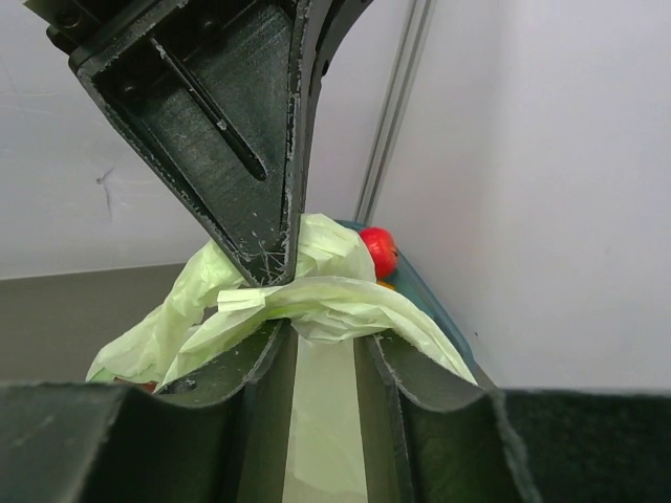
**What is the Euclidean distance from the gripper fingertips to the thin pale-green translucent plastic bag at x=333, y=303 (mm)? Return JSON.**
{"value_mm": 37}

